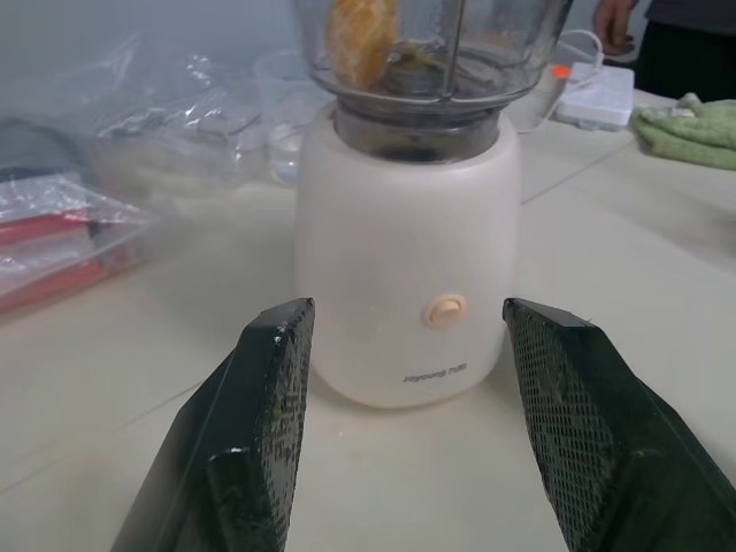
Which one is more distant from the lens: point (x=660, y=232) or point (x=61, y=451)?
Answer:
point (x=660, y=232)
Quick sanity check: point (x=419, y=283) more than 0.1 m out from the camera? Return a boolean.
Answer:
true
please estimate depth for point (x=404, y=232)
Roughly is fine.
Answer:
0.21 m
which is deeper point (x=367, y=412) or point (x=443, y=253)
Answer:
point (x=367, y=412)
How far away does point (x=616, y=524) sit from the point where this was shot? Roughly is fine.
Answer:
0.06 m
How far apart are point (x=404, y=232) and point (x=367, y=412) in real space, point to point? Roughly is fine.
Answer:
0.12 m
